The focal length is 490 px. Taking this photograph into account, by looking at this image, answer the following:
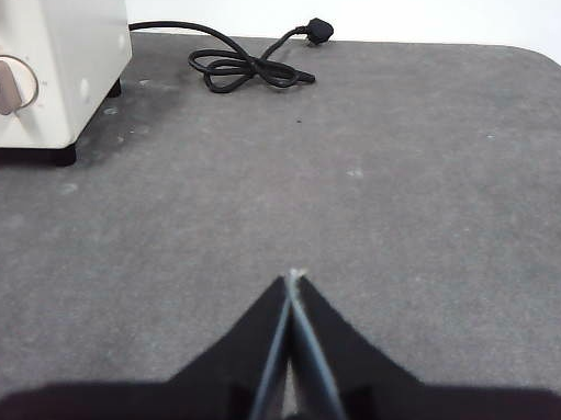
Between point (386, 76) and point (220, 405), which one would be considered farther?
point (386, 76)

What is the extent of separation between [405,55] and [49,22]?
504 mm

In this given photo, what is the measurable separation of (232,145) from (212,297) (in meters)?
0.191

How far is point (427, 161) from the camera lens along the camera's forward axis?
1.443 feet

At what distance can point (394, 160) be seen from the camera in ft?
1.441

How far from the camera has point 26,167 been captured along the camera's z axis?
0.399 meters

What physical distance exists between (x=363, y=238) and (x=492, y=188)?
139 mm

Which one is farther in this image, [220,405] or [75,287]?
[75,287]

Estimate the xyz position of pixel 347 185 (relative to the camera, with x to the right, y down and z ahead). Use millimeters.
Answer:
(55, -20, 402)

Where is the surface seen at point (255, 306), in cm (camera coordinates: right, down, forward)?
(-0.5, 2.1, 10.8)

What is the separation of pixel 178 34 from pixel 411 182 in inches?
18.37

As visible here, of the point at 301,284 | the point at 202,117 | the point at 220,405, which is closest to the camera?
the point at 220,405

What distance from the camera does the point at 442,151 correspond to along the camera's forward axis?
457mm

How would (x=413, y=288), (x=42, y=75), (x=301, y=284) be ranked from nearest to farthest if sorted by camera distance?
1. (x=301, y=284)
2. (x=413, y=288)
3. (x=42, y=75)

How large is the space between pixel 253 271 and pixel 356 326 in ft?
0.241

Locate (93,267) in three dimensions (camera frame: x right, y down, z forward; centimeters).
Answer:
(-11.4, 3.5, 31.0)

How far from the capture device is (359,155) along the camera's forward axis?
0.446m

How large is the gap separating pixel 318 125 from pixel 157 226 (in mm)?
215

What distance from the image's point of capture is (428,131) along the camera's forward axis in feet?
1.615

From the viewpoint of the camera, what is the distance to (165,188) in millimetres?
386

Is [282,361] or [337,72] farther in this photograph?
[337,72]

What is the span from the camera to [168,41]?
692 millimetres

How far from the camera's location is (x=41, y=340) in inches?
10.37
